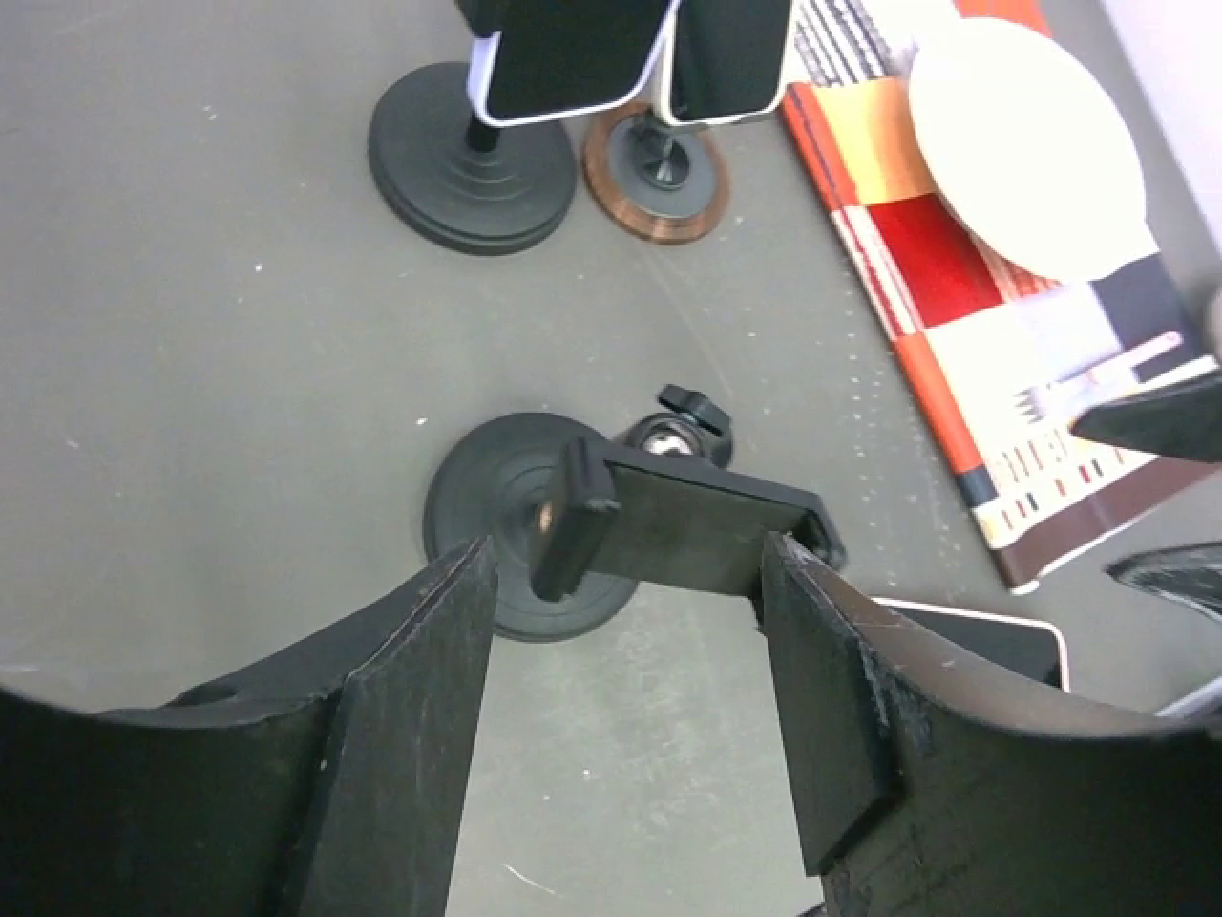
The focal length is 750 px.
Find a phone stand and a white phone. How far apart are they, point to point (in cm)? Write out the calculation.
Phone stand: at (482, 190), depth ≈ 38.9 cm
White phone: at (562, 58), depth ≈ 27.2 cm
Difference in the image plane ≈ 5.1 cm
Depth difference = 38.9 − 27.2 = 11.7 cm
Straight-line distance = √(difference in the image plane² + depth difference²) = √(5.1² + 11.7²) = 12.8 cm
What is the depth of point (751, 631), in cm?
39.6
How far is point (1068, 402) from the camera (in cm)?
52.0
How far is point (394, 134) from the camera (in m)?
0.381
